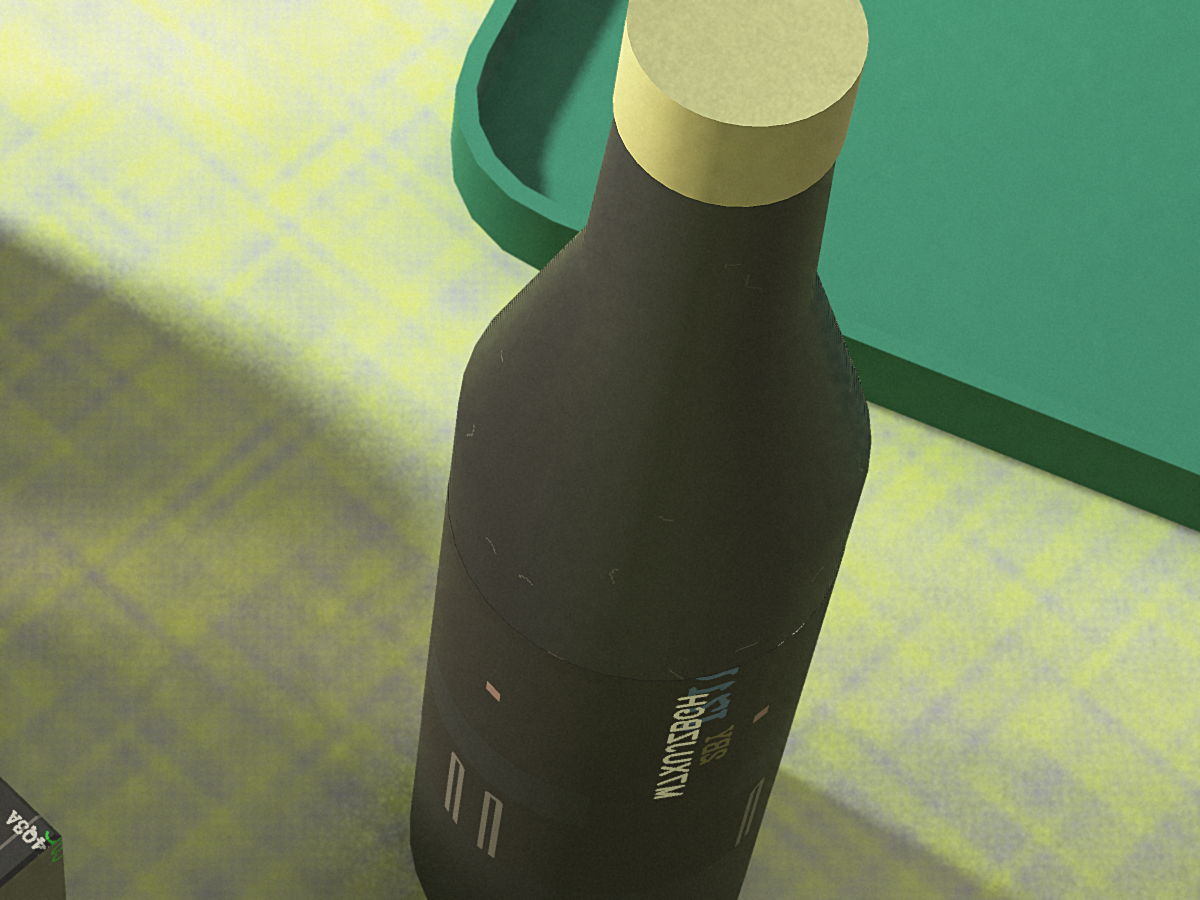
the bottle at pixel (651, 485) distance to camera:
0.51 metres.
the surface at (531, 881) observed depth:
0.61 metres.
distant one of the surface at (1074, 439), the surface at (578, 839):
The surface at (1074, 439).
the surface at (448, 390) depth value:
0.70 metres.
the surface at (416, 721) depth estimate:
0.66 metres.
